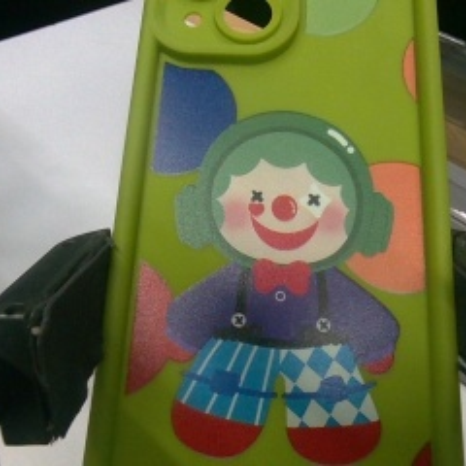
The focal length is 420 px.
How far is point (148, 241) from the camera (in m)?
0.087
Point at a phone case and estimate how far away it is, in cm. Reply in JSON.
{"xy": [280, 364], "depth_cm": 7.9}
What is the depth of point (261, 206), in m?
0.087
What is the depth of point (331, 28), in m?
0.096
